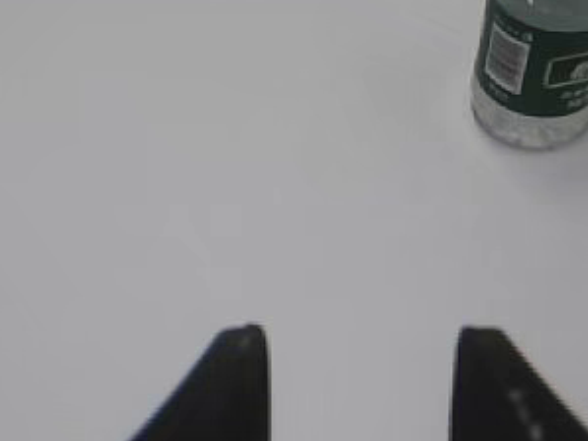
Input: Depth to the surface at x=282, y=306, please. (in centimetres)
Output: around 40 centimetres
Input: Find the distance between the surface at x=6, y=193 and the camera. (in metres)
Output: around 0.44 metres
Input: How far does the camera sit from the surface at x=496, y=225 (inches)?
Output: around 17 inches
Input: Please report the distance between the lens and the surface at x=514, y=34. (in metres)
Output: around 0.40 metres
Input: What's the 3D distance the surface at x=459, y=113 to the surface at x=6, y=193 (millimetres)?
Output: around 214 millimetres
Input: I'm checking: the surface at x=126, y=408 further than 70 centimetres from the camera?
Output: no
